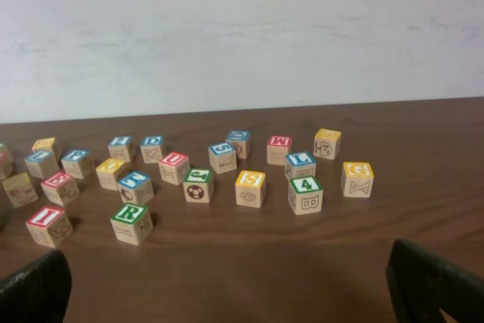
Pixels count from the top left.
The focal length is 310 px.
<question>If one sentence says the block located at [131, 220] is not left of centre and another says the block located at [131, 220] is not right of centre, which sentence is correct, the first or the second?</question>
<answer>the second</answer>
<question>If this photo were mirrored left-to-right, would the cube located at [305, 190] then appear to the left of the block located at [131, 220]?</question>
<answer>yes</answer>
